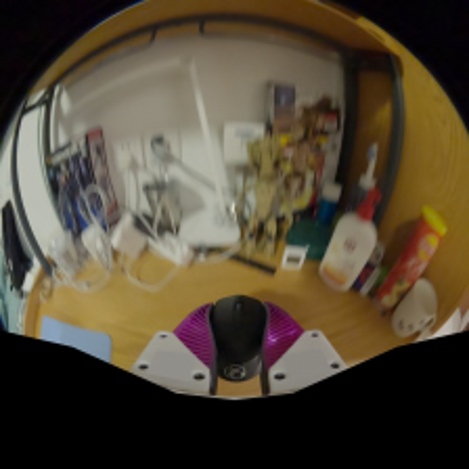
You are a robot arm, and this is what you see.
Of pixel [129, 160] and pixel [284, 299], pixel [284, 299] is lower.
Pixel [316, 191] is 3.7 inches above the table.
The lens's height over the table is 10.9 inches.
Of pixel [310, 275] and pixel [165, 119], pixel [310, 275] is lower.
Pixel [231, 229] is 0.6 inches above the table.
